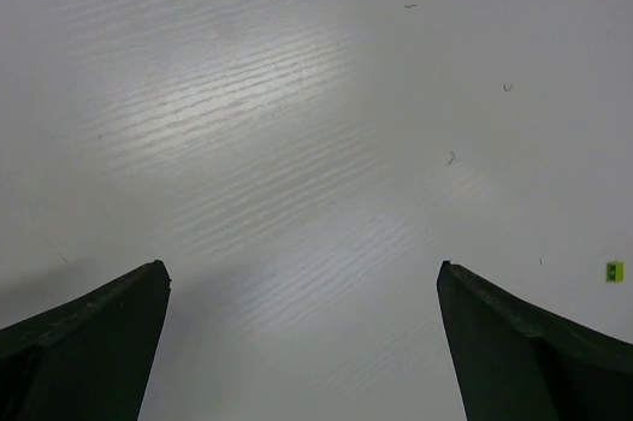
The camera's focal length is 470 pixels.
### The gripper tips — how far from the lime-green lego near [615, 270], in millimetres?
Roughly 334 millimeters.

